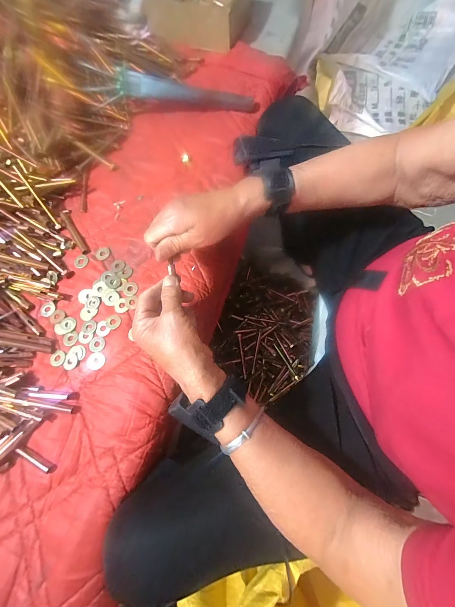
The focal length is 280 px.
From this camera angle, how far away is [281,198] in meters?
0.309

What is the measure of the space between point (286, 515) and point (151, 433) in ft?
0.589

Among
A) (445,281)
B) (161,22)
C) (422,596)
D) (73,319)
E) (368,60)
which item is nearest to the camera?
(422,596)

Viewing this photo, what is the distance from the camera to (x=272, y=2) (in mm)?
617

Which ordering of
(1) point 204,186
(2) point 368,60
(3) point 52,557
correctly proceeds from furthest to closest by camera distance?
1. (2) point 368,60
2. (1) point 204,186
3. (3) point 52,557

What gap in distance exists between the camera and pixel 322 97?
41.29 inches

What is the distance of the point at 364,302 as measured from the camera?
0.347m

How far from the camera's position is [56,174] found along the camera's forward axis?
44.8 cm

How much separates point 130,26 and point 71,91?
0.258 meters

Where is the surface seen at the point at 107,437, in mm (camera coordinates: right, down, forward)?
(-147, 163, 337)

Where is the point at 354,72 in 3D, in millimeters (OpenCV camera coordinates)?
(524, -951, 1135)

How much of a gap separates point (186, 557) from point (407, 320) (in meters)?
0.318

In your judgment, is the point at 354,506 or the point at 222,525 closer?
the point at 354,506

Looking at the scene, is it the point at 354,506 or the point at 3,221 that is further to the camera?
the point at 3,221

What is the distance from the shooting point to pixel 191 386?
10.72 inches

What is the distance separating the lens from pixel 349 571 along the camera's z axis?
222 millimetres

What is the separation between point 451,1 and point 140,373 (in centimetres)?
167.1

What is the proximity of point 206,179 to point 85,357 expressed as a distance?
33.6cm

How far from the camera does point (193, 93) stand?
48.5 cm

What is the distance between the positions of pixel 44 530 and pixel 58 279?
31.5cm

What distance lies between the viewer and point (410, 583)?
181 mm

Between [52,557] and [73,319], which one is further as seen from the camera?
[73,319]

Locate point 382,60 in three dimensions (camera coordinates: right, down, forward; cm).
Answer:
(63.3, -99.0, 112.3)
